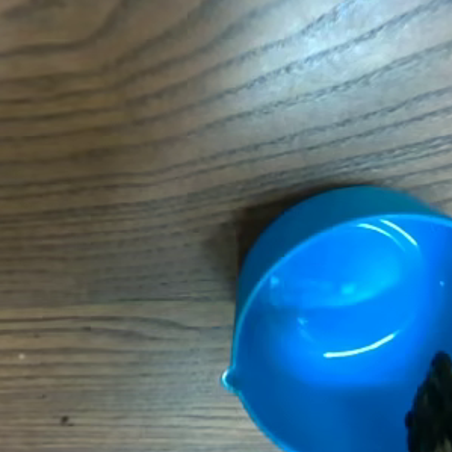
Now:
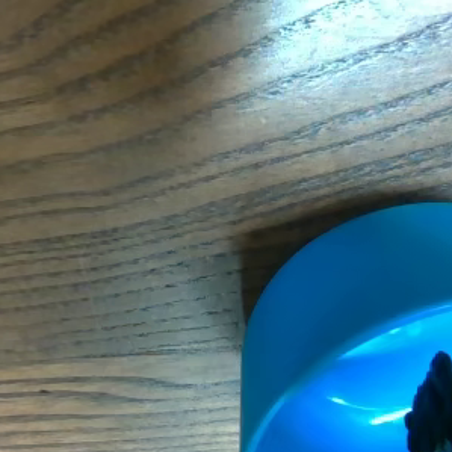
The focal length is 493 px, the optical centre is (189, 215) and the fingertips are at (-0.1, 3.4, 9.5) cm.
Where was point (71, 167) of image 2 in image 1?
[129, 155]
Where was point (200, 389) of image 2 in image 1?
[204, 331]
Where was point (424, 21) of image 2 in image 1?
[360, 73]
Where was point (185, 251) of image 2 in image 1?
[200, 220]
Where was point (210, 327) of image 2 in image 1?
[214, 280]
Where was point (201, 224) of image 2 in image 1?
[213, 200]
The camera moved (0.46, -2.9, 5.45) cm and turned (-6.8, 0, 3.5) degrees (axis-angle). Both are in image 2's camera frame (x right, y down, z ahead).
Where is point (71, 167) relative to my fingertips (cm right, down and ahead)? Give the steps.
Same point in image 1: (129, 155)
Lens distortion: small
With the camera's turn undone = (129, 155) rotated by (6.8, 0, -3.5) degrees = (122, 98)
Parallax in y = 98 - 167 = -69 px
Pixels from centre = 98 - 215 = -117 px
Depth = (focal length * move down - pixels from centre * move ahead) / parallax = (493 * (-2.9) - (-117) * 5.45) / (-69) = (-1429.7 - (-637.65)) / (-69) = -792.05 / (-69) = 11.5 cm
Right of the camera = (x - centre x) * depth / focal length = (71 - 189) * 11.5 / 493 = -2.8 cm
Down from the camera = (y - centre y) * depth / focal length = (167 - 215) * 11.5 / 493 = -1.1 cm
From the fingertips = (right, down, depth) - fingertips = (-2.8, -1.1, 11.5) - (-0.1, 3.4, 9.5) = (-2.7, -4.5, 2.0) cm
Would the fingertips close on that exact spot? no
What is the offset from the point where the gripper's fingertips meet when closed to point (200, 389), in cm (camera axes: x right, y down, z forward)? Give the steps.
Same point in image 1: (204, 331)
Lens distortion: small
With the camera's turn undone = (204, 331) rotated by (6.8, 0, -3.5) degrees = (209, 270)
Parallax in y = 270 - 389 = -119 px
Pixels from centre = 270 - 215 = 55 px
Depth = (focal length * move down - pixels from centre * move ahead) / parallax = (493 * (-2.9) - 55 * 5.45) / (-119) = (-1429.7 - 299.75) / (-119) = -1729.45 / (-119) = 14.5 cm
Right of the camera = (x - centre x) * depth / focal length = (200 - 189) * 14.5 / 493 = 0.3 cm
Down from the camera = (y - centre y) * depth / focal length = (389 - 215) * 14.5 / 493 = 5.1 cm
From the fingertips = (right, down, depth) - fingertips = (0.3, 5.1, 14.5) - (-0.1, 3.4, 9.5) = (0.4, 1.7, 5.0) cm
Would the fingertips close on that exact spot? no
